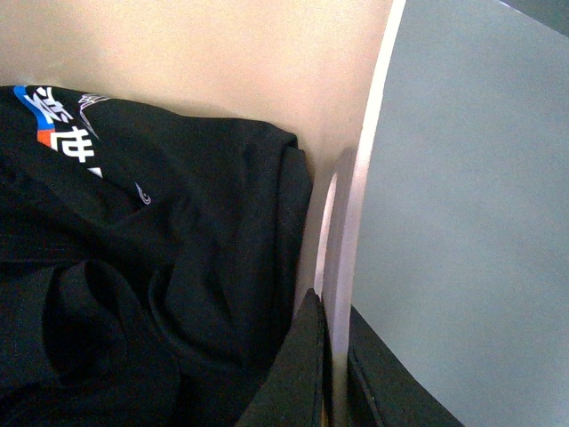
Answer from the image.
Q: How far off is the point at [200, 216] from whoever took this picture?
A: 21.7 centimetres
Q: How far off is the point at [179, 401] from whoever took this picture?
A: 20.5 centimetres
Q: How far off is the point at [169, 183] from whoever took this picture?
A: 22.6 centimetres
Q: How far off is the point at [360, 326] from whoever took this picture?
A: 8.0 centimetres
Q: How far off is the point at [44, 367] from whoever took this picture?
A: 19.0 centimetres
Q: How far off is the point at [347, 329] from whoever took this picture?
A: 7.7 centimetres
